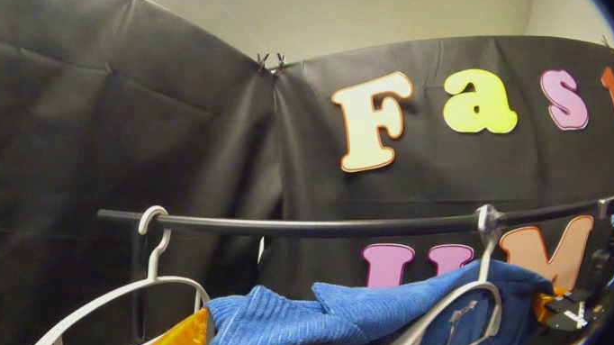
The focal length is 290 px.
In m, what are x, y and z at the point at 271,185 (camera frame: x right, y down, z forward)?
(-0.136, 0.055, 1.104)

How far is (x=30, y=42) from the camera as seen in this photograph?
32.8 cm

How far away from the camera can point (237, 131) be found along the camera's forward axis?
1.012 m

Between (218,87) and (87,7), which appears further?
(218,87)

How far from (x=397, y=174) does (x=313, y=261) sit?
1.366 ft

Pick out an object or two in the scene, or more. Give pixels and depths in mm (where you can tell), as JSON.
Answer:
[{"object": "rail", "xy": [347, 226], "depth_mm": 280}, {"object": "blue garment", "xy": [329, 314]}, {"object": "empty hanger", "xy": [94, 323]}]

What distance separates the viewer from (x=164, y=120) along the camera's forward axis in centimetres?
68.7

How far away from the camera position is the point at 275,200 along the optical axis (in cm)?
108.8

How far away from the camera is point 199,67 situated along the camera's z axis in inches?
34.69

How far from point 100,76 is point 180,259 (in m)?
0.568

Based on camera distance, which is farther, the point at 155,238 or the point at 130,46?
the point at 130,46

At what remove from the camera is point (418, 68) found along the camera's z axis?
3.215 feet

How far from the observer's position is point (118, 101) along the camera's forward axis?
552 mm

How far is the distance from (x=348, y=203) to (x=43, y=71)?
0.945 metres

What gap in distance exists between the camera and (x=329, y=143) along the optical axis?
1091mm

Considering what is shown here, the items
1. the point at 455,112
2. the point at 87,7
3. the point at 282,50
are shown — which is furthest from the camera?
the point at 282,50

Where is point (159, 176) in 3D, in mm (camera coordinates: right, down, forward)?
(-359, 10, 640)

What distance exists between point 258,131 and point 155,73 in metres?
0.537
